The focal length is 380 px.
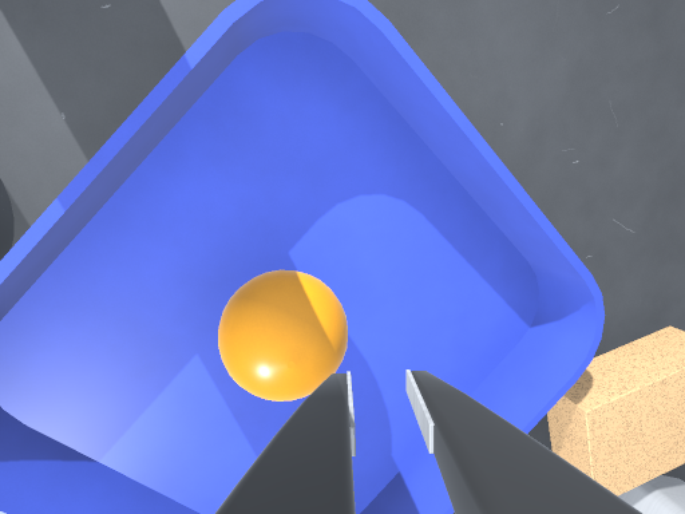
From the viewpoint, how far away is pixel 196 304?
221 mm

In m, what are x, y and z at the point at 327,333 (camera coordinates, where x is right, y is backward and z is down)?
(-0.007, -0.178, 0.036)

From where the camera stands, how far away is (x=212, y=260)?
217 mm

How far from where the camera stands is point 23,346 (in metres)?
0.205

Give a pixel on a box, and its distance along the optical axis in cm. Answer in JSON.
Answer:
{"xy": [626, 412], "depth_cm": 26.8}

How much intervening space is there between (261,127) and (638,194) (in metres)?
0.269

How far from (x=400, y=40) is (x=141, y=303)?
0.188m

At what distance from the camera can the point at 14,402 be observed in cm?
21.1

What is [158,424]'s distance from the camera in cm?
23.3

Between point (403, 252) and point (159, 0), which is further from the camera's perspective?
point (403, 252)

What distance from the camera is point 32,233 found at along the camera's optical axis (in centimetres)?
15.2

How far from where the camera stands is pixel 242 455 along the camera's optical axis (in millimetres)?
250

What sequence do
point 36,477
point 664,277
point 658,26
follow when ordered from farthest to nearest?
point 664,277, point 658,26, point 36,477

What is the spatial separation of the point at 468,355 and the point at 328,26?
223mm

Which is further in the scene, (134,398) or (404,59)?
(134,398)

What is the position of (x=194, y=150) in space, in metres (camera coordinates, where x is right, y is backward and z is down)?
(-0.078, -0.202, -0.056)

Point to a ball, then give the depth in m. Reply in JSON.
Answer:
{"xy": [282, 335], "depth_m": 0.169}

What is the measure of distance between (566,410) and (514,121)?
208 mm

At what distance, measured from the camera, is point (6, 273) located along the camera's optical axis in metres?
0.153

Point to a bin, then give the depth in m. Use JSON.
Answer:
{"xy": [242, 198], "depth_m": 0.213}
